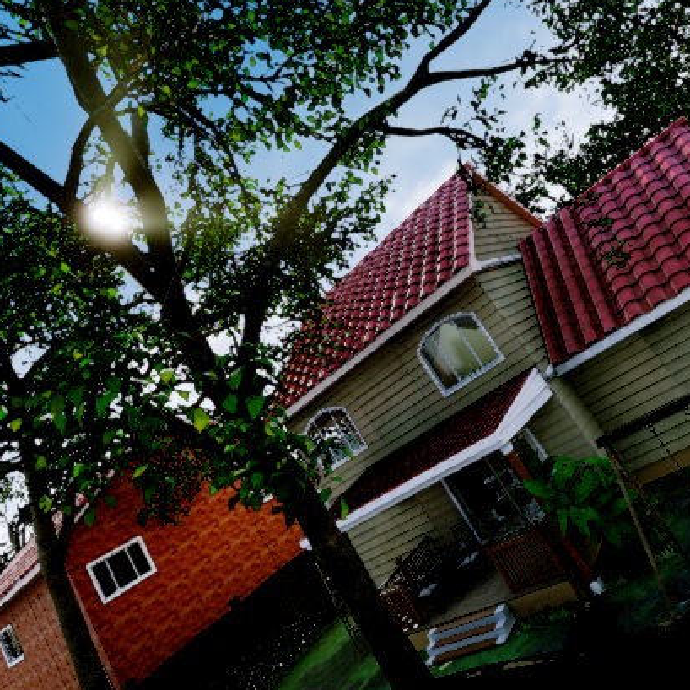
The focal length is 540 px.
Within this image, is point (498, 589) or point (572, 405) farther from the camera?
point (572, 405)

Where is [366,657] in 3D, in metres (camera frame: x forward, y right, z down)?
(13.57, 0.59, 7.38)

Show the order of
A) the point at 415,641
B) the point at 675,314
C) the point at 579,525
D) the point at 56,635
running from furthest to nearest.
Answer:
the point at 56,635
the point at 415,641
the point at 675,314
the point at 579,525

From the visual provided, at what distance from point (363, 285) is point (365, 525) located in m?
7.13

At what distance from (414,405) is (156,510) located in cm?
1135

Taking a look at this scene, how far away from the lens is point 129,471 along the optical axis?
2215cm

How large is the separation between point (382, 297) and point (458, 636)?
8.30 m

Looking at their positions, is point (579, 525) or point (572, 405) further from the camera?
point (572, 405)

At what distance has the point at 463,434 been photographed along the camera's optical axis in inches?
432

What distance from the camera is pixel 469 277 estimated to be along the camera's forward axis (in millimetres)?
12309

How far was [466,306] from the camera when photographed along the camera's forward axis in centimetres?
1271

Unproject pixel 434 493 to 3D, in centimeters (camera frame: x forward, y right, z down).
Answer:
(1445, 241, 385)

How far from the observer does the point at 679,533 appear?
9.22 meters

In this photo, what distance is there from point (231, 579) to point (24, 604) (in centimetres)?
752

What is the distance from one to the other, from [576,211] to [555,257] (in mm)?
1470

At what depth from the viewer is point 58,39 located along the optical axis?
583 cm

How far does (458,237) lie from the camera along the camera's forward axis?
13.0 meters

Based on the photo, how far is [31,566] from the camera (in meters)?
19.2

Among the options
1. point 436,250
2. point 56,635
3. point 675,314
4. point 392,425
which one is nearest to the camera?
point 675,314

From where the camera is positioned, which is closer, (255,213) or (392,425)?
(255,213)

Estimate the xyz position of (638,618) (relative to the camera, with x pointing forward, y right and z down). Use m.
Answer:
(7.86, 4.28, 3.93)

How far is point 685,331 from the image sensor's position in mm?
10960

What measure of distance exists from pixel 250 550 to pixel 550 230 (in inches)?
694
